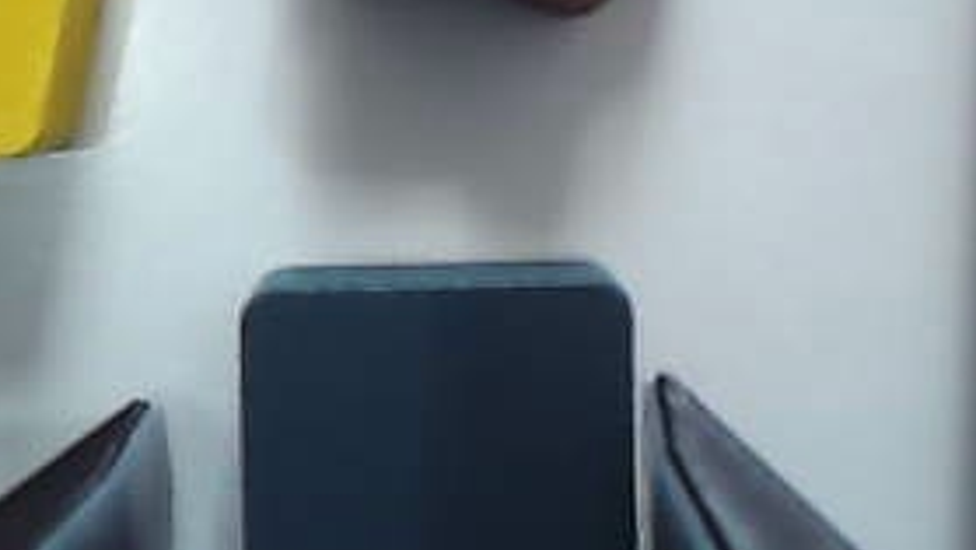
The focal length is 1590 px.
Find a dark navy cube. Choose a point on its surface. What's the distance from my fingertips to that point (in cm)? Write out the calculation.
Where the fingertips would meet: pixel (401, 435), depth ≈ 13.7 cm
Dark navy cube: pixel (442, 523), depth ≈ 12.9 cm
Forward = object depth - fingertip depth = 12.9 - 13.7 = -0.8 cm
Right of the fingertips ≈ 0.4 cm
Down from the fingertips ≈ 0.6 cm
Straight-line distance = √(forward² + right² + down²) = √((-0.8)² + 0.4² + 0.6²) = 1.1 cm
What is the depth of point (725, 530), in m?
0.108
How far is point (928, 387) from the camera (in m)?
0.138
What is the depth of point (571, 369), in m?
0.129
